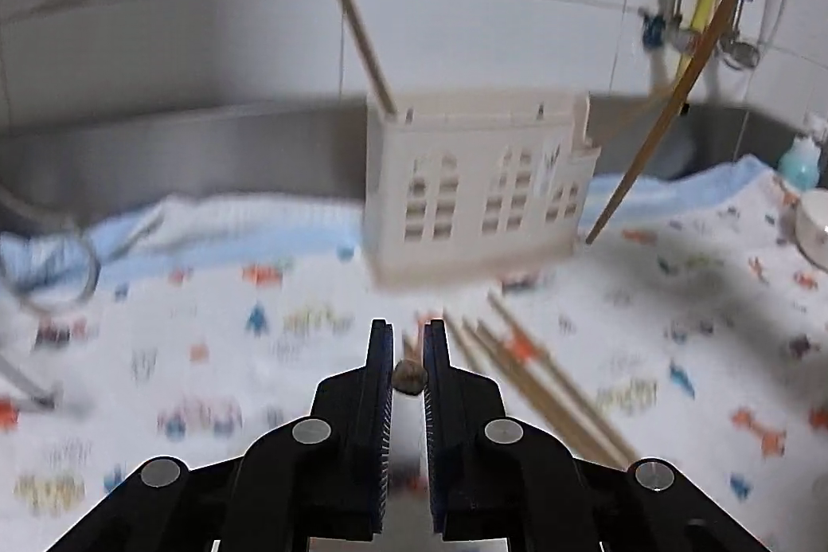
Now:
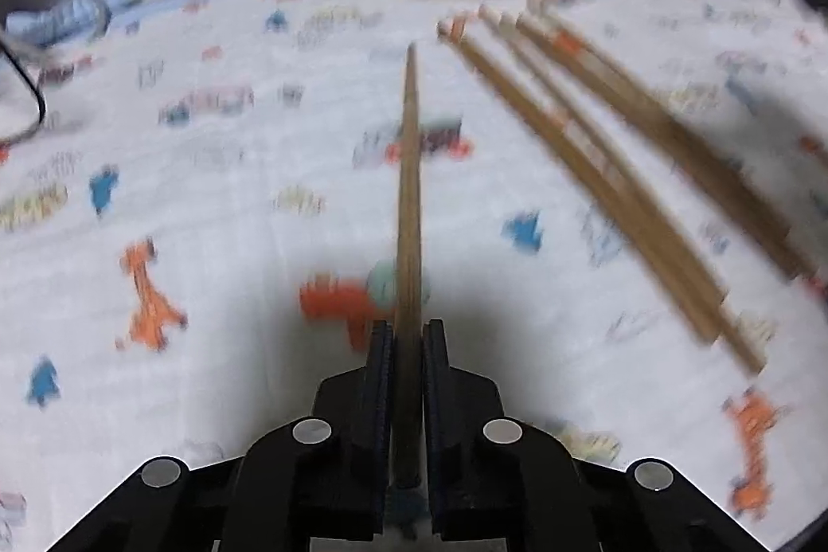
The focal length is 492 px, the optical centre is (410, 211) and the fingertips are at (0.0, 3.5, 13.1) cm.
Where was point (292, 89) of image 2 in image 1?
[275, 412]
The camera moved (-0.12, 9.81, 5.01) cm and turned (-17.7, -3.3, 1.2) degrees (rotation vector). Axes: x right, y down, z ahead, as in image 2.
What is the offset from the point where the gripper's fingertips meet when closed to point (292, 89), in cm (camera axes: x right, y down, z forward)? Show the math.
In image 1: (275, 412)
Lens distortion: too large to triangulate
Estimated depth ~ 24.8 cm
Right of the camera ~ -6.2 cm
Down from the camera ~ -6.4 cm
From the fingertips = (right, down, depth) - fingertips = (-6.2, -6.4, 24.8) - (0.0, 3.5, 13.1) = (-6.2, -9.9, 11.7) cm
Would closing now pinch that exact spot? no
